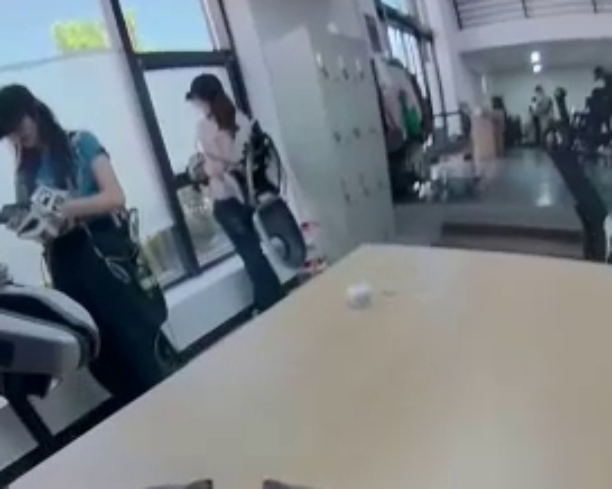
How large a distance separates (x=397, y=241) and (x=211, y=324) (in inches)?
70.71

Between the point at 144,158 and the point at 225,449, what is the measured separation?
2.093 metres

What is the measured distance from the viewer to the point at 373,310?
1.931 feet

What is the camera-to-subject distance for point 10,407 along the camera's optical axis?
1.105m

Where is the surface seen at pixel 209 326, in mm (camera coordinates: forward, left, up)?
(2071, 622, -522)

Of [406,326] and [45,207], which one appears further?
[45,207]

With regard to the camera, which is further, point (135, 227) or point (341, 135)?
point (341, 135)

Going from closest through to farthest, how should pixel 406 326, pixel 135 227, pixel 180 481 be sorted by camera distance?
pixel 180 481 < pixel 406 326 < pixel 135 227

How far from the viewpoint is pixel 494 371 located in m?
0.385

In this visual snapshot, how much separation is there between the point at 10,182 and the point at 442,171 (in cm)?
371.9

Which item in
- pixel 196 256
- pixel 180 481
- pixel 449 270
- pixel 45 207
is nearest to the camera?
pixel 180 481

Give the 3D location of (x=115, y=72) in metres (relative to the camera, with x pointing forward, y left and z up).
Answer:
(1.848, 1.113, 1.119)

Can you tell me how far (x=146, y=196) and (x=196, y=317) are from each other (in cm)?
84.7

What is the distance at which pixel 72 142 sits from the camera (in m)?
1.055

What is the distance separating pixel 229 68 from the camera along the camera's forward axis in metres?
2.489

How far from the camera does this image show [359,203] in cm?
263.2

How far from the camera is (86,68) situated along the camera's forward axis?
1705 mm

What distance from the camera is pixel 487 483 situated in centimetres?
24.1

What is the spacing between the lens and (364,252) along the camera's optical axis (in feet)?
2.923

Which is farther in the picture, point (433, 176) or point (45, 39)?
point (433, 176)

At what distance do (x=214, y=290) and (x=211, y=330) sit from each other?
0.270 metres

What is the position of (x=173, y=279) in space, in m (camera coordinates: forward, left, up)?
(2.202, 0.910, -0.220)

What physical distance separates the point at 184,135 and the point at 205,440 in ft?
7.361
